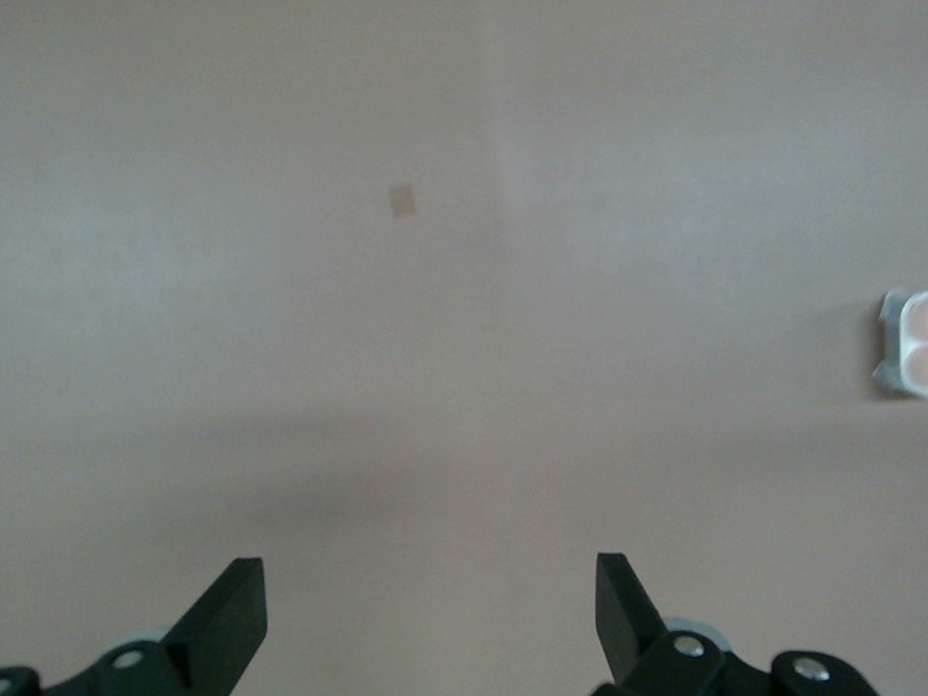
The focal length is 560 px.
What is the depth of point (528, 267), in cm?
56.6
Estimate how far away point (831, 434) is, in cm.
57.7
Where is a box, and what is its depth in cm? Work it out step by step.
Position in the image: (905, 342)
Edge pixels: (899, 290), (899, 395)
Size in the image = 395 - 290 = 105 px
Actual size ≈ 10.4 cm
Depth = focal length · actual size / size in the image = 560 · 10.4 / 105 = 55.5 cm
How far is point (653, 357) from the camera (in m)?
0.572
